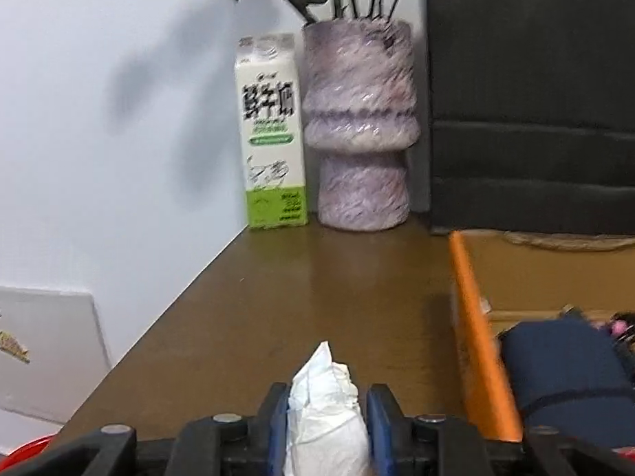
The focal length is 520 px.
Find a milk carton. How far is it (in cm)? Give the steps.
Position in the image: (267, 86)
Edge pixels: (241, 132), (300, 129)
Apparent size = sqrt((300 - 241)^2 + (132 - 129)^2) = 59 px
Actual size ≈ 7.1 cm
Distance from the camera = focal length * actual size / apparent size = 520 * 7.1 / 59 = 62.6 cm
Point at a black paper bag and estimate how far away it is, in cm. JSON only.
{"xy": [539, 52], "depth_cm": 49.1}
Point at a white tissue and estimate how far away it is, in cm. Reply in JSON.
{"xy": [325, 434], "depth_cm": 12.2}
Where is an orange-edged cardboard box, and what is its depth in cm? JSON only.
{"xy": [508, 278], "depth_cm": 36.8}
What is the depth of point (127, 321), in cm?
86.5
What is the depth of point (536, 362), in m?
0.252
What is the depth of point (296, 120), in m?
0.588
